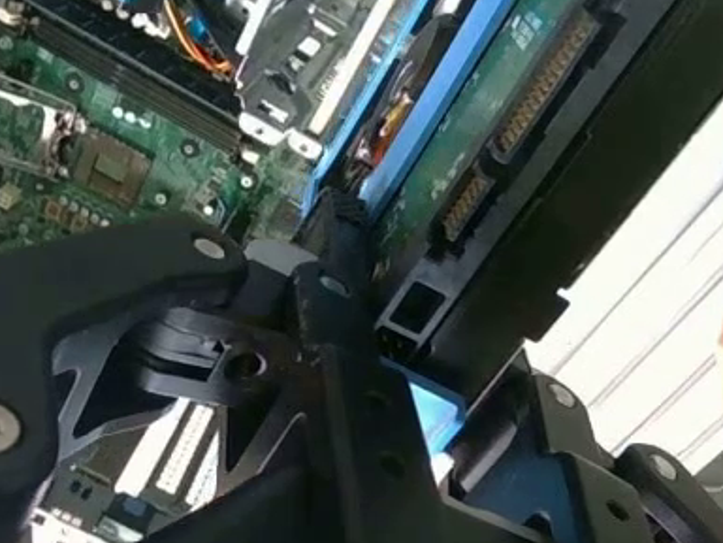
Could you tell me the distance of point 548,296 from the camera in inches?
4.73

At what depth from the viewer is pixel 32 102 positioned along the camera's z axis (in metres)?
0.433

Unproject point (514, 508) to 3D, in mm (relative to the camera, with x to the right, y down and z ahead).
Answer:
(22, 34, 106)

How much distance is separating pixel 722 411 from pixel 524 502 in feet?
1.527

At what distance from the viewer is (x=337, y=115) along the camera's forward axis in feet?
0.934

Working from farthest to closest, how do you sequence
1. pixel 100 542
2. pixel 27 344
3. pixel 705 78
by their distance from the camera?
pixel 100 542 → pixel 705 78 → pixel 27 344

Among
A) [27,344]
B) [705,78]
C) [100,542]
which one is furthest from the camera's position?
[100,542]

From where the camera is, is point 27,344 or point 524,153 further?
point 524,153

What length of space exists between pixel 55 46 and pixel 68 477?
243 millimetres

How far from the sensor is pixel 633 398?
511mm

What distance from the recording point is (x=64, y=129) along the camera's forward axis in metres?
0.445

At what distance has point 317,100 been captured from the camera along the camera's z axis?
0.314 meters

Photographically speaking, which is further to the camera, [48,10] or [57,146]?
[57,146]

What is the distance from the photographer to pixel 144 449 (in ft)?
1.537

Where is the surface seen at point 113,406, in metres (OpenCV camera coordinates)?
(-0.034, 0.018, 0.101)

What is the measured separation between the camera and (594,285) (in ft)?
1.556

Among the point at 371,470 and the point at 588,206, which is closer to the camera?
the point at 371,470

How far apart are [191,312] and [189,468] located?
0.397m

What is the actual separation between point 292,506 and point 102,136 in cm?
41.0

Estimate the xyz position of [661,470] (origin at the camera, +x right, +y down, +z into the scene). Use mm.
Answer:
(48, 32, 117)

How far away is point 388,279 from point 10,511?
75 millimetres

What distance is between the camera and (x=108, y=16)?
410mm
